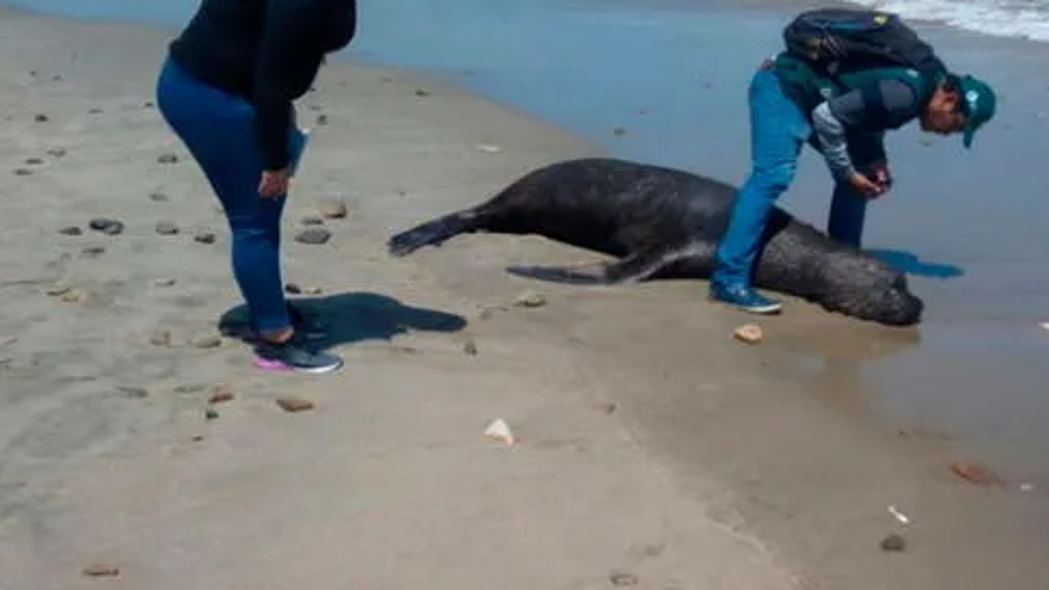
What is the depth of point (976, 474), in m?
4.387
